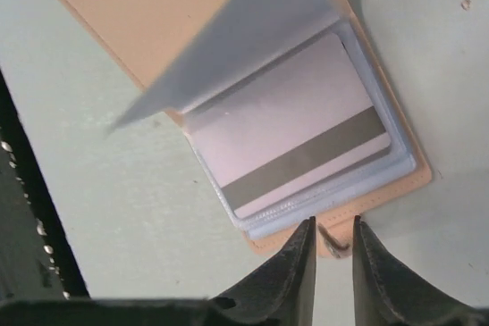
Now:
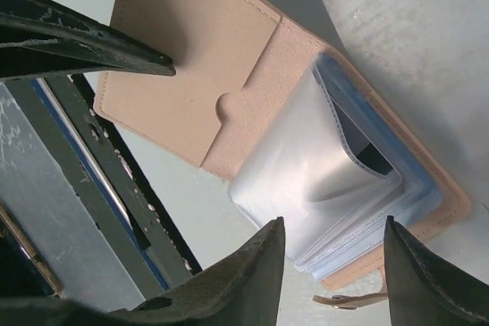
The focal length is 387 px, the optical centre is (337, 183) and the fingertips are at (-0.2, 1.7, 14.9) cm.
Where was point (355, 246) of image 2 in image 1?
[315, 203]
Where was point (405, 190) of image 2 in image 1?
[385, 151]
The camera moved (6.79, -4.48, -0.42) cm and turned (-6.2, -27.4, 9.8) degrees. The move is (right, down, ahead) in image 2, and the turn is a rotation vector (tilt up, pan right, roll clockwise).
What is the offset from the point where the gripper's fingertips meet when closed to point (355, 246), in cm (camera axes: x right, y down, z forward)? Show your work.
In image 1: (315, 203)
Lens distortion: small
With the camera's turn undone = (315, 203) rotated by (6.2, 27.4, -9.8) degrees = (510, 147)
Disparity in x = 510 - 355 = 155 px
Pixels from centre = 510 - 337 = 173 px
Depth = (focal length * move right - pixels from centre * move ahead) / disparity = (387 * 6.79 - 173 * (-0.42)) / 155 = (2627.73 - (-72.66)) / 155 = 2700.39 / 155 = 17.4 cm
Right of the camera = (x - centre x) * depth / focal length = (355 - 337) * 17.4 / 387 = 0.8 cm
Down from the camera = (y - centre y) * depth / focal length = (246 - 183) * 17.4 / 387 = 2.8 cm
Offset = (right, down, depth) - fingertips = (0.8, 2.8, 17.4) - (-0.2, 1.7, 14.9) = (1.0, 1.1, 2.5) cm
Is that point where the fingertips would close? no
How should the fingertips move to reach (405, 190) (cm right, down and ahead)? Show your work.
In image 1: (385, 151)
Lens distortion: small
With the camera's turn undone = (385, 151) rotated by (6.2, 27.4, -9.8) degrees = (592, 69)
Disparity in x = 592 - 405 = 187 px
Pixels from centre = 592 - 337 = 255 px
Depth = (focal length * move right - pixels from centre * move ahead) / disparity = (387 * 6.79 - 255 * (-0.42)) / 187 = (2627.73 - (-107.1)) / 187 = 2734.83 / 187 = 14.6 cm
Right of the camera = (x - centre x) * depth / focal length = (405 - 337) * 14.6 / 387 = 2.6 cm
Down from the camera = (y - centre y) * depth / focal length = (190 - 183) * 14.6 / 387 = 0.3 cm
Offset = (right, down, depth) - fingertips = (2.6, 0.3, 14.6) - (-0.2, 1.7, 14.9) = (2.8, -1.4, -0.3) cm
Is that point where the fingertips would close? maybe
